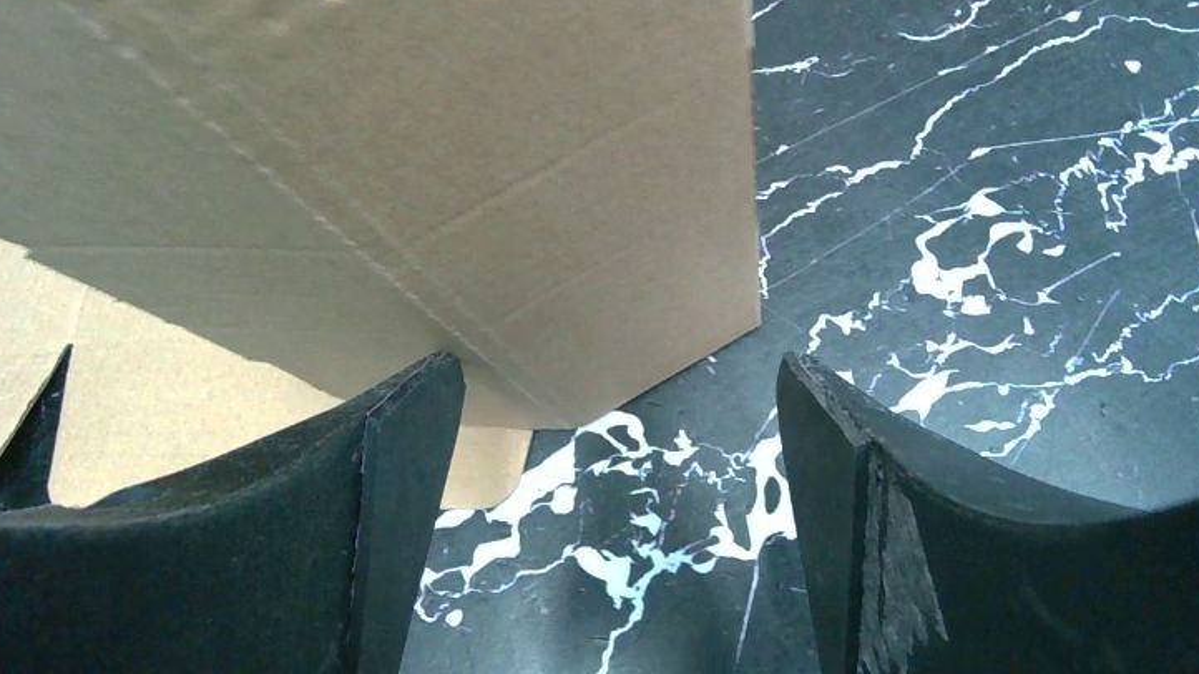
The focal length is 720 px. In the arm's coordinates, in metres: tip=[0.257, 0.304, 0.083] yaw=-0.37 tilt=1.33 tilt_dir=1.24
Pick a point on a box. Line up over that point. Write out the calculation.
Box: at (349, 141)
Going straight down, the gripper lands at: (658, 443)
Error right in the picture ≈ -0.019 m
Error up in the picture ≈ 0.005 m
Picture right, in the arm's axes = (cos(yaw), sin(yaw)) = (cos(-0.37), sin(-0.37)) = (0.932, -0.362)
Picture up, in the arm's axes = (-sin(yaw), cos(yaw)) = (0.362, 0.932)
Move = error right × picture right + error up × picture up = -0.019 × (0.932, -0.362) + 0.005 × (0.362, 0.932) = (-0.016, 0.012) m
Goal = tip + move = (0.257, 0.304) + (-0.016, 0.012) = (0.241, 0.316) m
Distance to move = √((-0.016)² + 0.012²) = 0.02000 m
Lined up to begin with (within 0.02 m)? 0.02000 ≥ 0.02, so no
